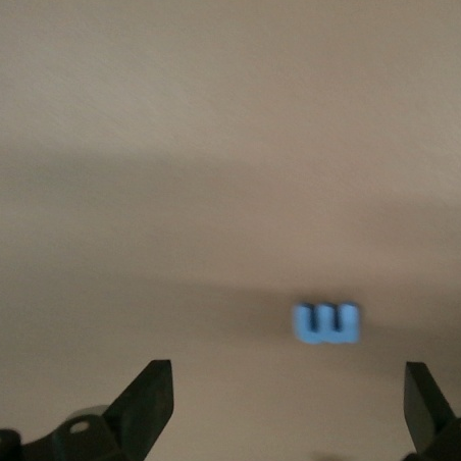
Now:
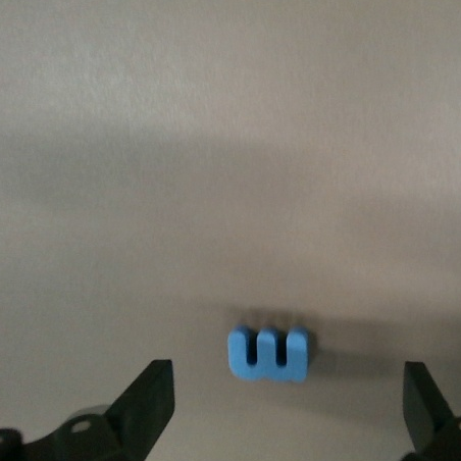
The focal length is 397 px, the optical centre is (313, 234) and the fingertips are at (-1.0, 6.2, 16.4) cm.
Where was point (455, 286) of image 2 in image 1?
out of view
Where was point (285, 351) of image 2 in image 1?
[340, 320]
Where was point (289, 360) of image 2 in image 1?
[344, 327]
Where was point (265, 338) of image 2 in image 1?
[323, 310]
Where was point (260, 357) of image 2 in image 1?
[319, 325]
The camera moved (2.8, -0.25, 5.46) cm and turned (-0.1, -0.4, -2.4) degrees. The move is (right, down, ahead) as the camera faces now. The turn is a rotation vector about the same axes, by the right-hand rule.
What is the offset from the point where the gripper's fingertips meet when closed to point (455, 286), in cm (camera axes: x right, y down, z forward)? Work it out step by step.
Same point in image 1: out of view, so can't triangulate
Depth by eye ≈ 17.6 cm
Right of the camera = (x - centre x) × depth / focal length = (455 - 313) × 17.6 / 397 = 6.3 cm
Down from the camera = (y - centre y) × depth / focal length = (286 - 234) × 17.6 / 397 = 2.3 cm
Offset = (right, down, depth) - fingertips = (6.3, 2.3, 17.6) - (-1.0, 6.2, 16.4) = (7.3, -3.9, 1.2) cm
Between the fingers? no
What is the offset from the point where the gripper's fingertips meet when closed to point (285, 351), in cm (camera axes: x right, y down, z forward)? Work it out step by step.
Same point in image 1: (340, 320)
Lens distortion: small
Without the rotation = (340, 320) rotated by (0.1, 0.4, 2.4) degrees = (339, 320)
Shift in x = 339 - 285 = 54 px
Pixels from centre = 339 - 313 = 26 px
Depth = (focal length × move right - pixels from centre × move ahead) / shift = (397 × 2.8 - 26 × 5.46) / 54 = (1111.6 - 141.96) / 54 = 969.64 / 54 = 18.0 cm
Right of the camera = (x - centre x) × depth / focal length = (285 - 313) × 18.0 / 397 = -1.3 cm
Down from the camera = (y - centre y) × depth / focal length = (351 - 234) × 18.0 / 397 = 5.3 cm
Offset = (right, down, depth) - fingertips = (-1.3, 5.3, 18.0) - (-1.0, 6.2, 16.4) = (-0.3, -0.9, 1.6) cm
Between the fingers? no
